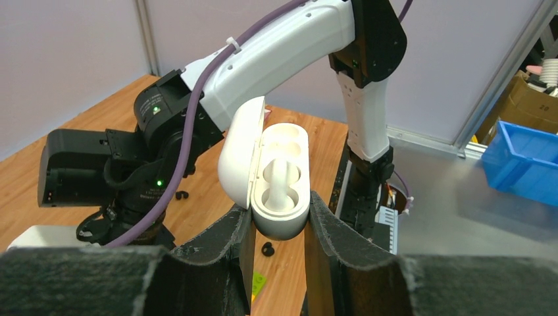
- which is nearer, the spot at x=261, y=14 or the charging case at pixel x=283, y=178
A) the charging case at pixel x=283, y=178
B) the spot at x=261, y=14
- A)
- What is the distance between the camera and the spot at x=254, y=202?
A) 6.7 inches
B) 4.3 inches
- B)
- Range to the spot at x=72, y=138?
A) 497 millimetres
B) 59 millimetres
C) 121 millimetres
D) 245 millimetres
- D)
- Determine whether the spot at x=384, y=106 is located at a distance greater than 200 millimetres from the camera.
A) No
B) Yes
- B)
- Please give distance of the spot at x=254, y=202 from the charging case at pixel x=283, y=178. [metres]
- 0.015 metres.
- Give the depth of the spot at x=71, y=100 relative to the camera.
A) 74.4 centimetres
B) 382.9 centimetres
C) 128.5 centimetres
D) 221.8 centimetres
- A)
